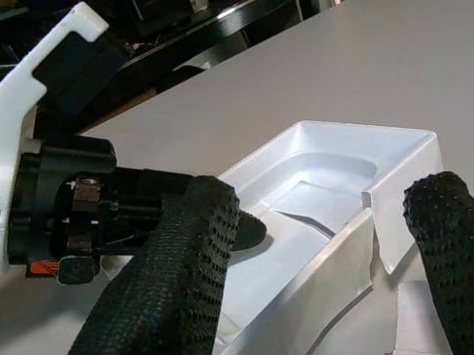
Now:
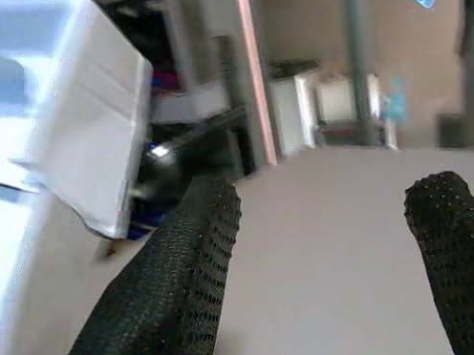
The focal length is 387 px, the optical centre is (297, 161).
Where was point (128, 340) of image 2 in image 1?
on the gripper
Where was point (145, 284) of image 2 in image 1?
on the gripper
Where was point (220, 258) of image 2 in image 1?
on the gripper
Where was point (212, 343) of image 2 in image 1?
on the gripper
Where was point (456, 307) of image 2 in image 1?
on the gripper
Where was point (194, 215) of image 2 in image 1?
on the gripper
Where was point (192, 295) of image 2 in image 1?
on the gripper
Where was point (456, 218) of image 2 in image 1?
on the gripper
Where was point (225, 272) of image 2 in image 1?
on the gripper
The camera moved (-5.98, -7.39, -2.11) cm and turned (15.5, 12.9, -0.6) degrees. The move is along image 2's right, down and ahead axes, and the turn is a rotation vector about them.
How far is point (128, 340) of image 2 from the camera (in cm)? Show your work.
In image 1: it moves with the camera, so can't triangulate
Depth by eye ≈ 5.4 cm
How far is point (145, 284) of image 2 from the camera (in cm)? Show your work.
In image 1: it moves with the camera, so can't triangulate
Depth by eye ≈ 6.1 cm
